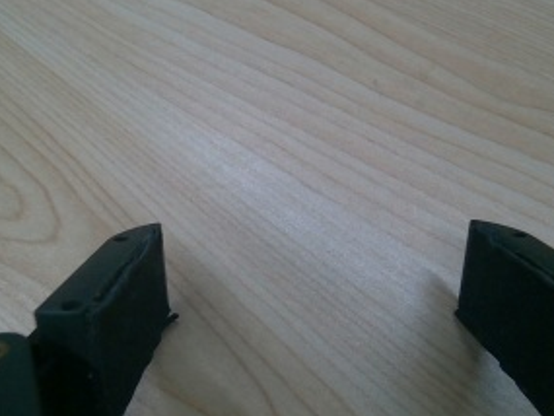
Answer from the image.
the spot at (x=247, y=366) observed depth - 9.7 cm
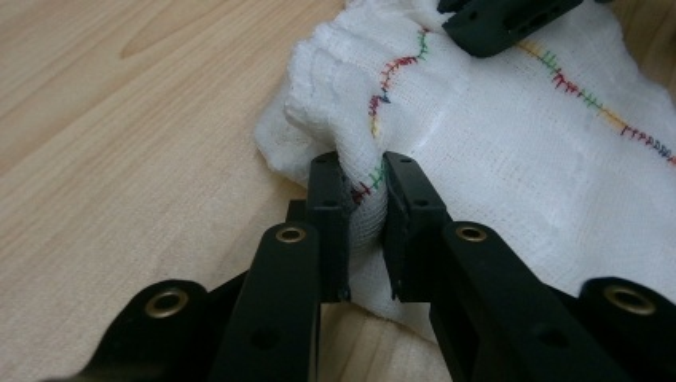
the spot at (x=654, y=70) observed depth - 16.0 cm
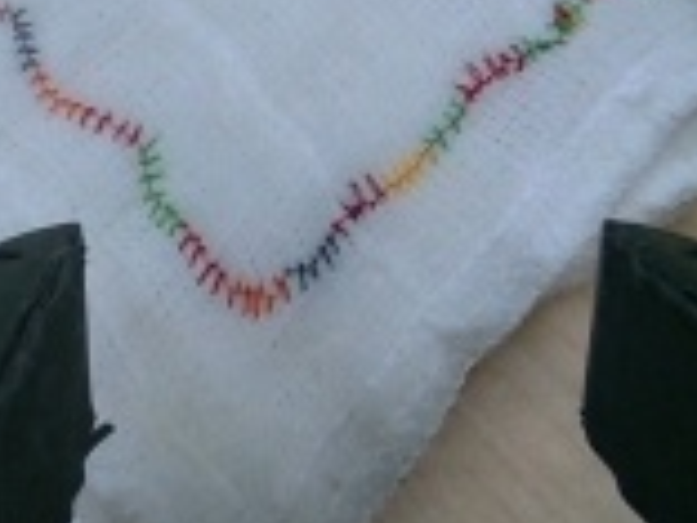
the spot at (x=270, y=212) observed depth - 14.0 cm
